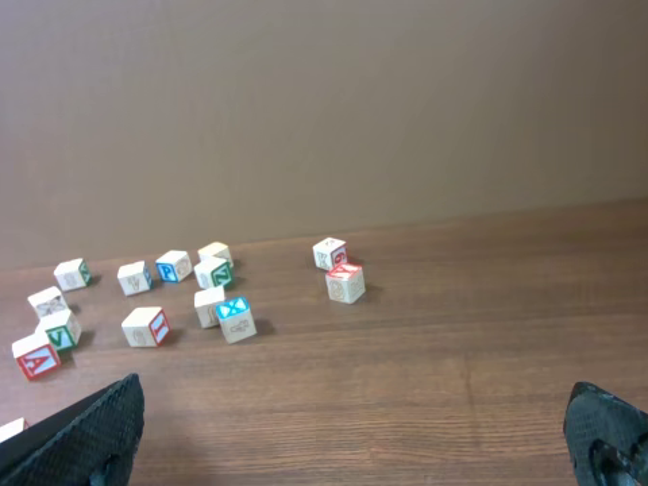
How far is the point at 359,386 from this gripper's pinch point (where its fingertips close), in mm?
274

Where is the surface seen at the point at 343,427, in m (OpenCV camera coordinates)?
(0.015, 0.136, 0.321)

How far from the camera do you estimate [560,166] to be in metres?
0.568

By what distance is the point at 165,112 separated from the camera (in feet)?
1.925

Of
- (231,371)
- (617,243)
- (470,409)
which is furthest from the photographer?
(617,243)

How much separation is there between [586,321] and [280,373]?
0.275m

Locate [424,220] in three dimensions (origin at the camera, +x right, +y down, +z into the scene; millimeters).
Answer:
(146, -32, 623)

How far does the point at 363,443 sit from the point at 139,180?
492 millimetres

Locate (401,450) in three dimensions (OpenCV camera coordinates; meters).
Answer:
(0.053, 0.141, 0.294)

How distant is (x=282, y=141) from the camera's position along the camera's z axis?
0.589 metres

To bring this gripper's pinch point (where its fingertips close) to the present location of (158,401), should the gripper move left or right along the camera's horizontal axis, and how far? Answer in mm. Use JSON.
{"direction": "left", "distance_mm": 147}

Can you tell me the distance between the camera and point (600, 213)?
550mm

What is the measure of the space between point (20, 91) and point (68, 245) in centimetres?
22.5

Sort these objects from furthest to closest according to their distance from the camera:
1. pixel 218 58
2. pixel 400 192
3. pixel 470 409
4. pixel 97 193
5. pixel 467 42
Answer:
pixel 97 193 > pixel 400 192 > pixel 218 58 > pixel 467 42 > pixel 470 409

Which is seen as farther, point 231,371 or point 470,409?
point 231,371

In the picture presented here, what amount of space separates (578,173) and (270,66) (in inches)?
16.97

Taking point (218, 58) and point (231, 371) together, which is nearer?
point (231, 371)

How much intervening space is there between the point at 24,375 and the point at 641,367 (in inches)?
21.84

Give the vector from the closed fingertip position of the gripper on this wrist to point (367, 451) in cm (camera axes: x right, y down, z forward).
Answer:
(2.4, 10.8, 20.4)

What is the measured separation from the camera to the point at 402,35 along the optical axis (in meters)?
0.516

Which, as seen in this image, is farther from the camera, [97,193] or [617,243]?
[97,193]

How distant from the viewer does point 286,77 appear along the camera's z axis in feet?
1.808

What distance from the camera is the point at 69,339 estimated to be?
477mm

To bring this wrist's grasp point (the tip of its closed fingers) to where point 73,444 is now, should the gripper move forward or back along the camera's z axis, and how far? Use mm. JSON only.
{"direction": "back", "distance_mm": 20}

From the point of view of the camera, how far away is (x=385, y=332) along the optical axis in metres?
0.412

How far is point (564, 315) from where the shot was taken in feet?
1.260

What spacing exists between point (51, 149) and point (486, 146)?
0.591 meters
